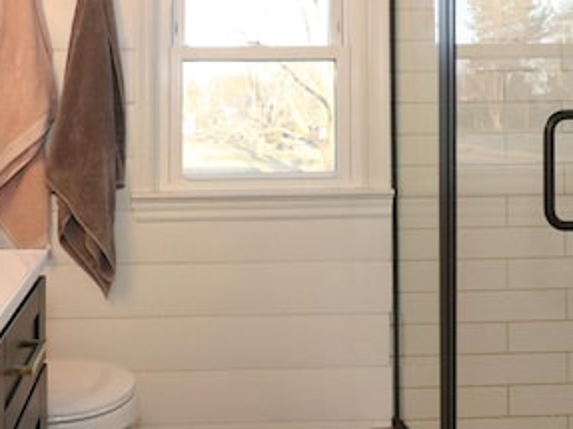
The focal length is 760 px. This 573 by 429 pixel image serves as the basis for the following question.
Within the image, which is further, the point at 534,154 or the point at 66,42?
the point at 66,42

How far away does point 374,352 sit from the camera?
2.55 m

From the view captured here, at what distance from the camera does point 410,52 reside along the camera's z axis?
2.36 metres

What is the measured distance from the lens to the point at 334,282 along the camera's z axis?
2.53 m

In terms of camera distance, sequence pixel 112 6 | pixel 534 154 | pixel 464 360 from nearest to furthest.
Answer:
pixel 534 154 → pixel 464 360 → pixel 112 6

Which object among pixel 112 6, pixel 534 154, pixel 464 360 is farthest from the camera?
pixel 112 6

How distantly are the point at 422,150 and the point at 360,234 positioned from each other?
15.0 inches

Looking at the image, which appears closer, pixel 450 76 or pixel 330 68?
pixel 450 76

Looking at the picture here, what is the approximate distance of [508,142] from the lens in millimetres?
1782

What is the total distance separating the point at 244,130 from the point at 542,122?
1134 mm

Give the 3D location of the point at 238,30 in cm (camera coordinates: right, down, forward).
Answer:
(-16, -61, 250)

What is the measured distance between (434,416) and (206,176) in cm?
104

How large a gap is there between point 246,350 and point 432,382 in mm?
632

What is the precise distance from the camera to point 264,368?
2551 millimetres

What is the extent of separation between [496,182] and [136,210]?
3.87 feet

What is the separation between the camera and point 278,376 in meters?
2.55

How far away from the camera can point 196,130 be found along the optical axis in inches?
99.0

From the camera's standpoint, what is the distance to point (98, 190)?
2334 mm

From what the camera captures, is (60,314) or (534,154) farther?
(60,314)

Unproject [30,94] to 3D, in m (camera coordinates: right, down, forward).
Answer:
(-0.77, -0.37, 2.35)

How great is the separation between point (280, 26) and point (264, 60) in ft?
0.42

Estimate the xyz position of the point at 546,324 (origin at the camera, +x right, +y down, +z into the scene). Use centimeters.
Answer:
(59, 25, 169)

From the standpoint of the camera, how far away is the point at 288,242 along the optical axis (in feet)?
8.25
